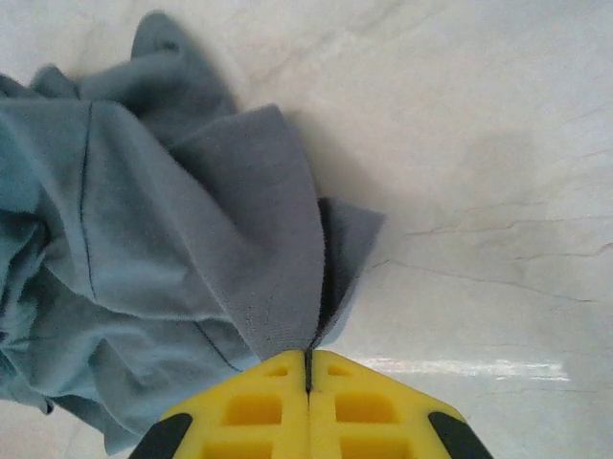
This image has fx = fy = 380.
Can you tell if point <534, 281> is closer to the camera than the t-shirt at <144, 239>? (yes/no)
Yes

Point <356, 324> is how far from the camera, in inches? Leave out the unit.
8.4

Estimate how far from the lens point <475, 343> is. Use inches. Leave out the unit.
7.3

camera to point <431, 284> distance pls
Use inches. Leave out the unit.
7.5

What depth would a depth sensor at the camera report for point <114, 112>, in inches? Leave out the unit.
8.0

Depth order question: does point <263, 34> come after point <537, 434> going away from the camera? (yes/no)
Yes

